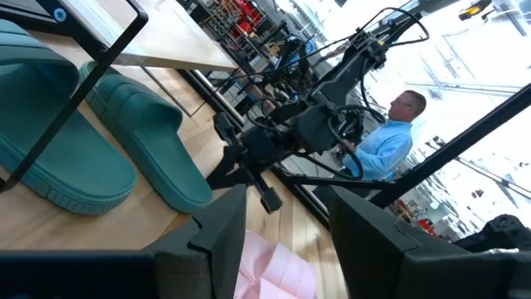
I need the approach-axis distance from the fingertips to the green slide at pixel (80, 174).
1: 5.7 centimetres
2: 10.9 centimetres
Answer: 2
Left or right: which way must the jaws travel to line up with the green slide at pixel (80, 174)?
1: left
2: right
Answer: 1
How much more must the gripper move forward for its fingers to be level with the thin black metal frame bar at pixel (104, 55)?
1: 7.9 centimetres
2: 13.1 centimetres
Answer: 1
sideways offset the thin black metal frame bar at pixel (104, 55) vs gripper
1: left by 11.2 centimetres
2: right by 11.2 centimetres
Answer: 1
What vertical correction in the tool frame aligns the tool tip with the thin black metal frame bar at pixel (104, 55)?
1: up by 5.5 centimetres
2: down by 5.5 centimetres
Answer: 1
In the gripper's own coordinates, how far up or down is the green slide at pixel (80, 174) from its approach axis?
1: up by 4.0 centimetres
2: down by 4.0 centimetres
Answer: 2
